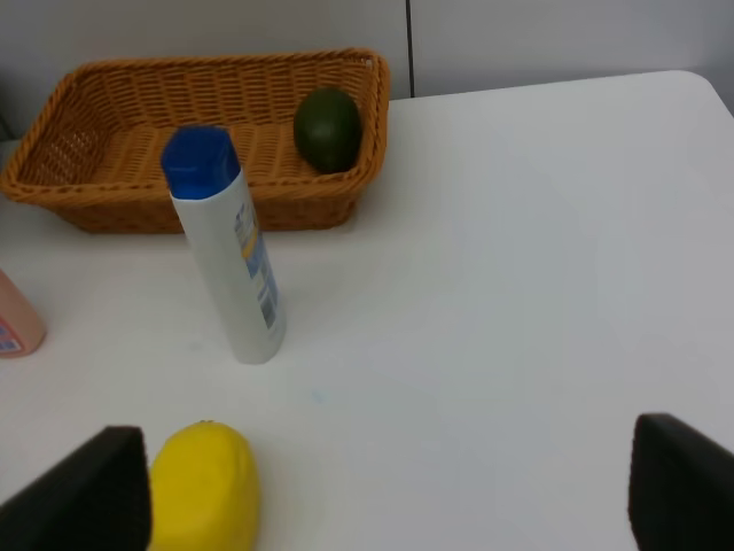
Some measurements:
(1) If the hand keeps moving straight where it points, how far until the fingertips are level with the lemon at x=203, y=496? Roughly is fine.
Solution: Close to 19 centimeters.
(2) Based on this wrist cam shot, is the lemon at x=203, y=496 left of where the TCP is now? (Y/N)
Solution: Y.
